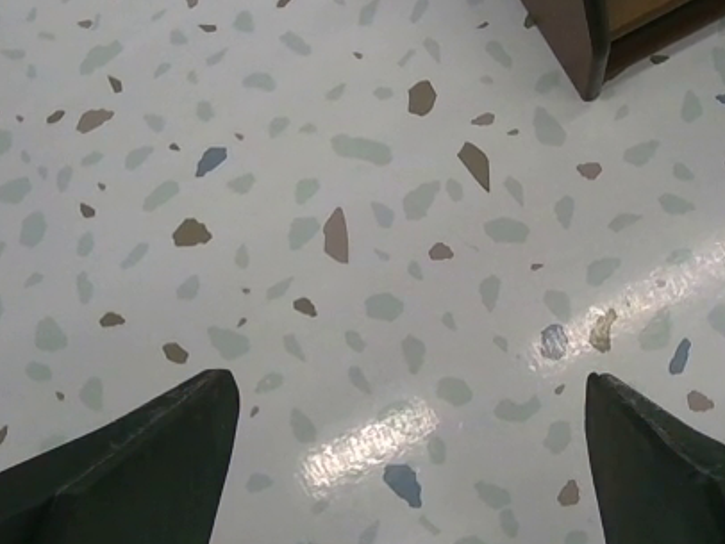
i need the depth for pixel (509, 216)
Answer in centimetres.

Seen from the camera, pixel (509, 216) lies at a depth of 31.6 centimetres.

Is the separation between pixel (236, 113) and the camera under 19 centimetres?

No

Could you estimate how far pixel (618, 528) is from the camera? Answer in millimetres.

Pixel (618, 528) appears at a camera distance of 116 millimetres.

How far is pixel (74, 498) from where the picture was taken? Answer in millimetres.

The camera is separated from pixel (74, 498) by 87 millimetres.

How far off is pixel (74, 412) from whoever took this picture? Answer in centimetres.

Relative to the camera, pixel (74, 412) sits at a depth of 34.5 centimetres.

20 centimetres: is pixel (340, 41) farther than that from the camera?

Yes

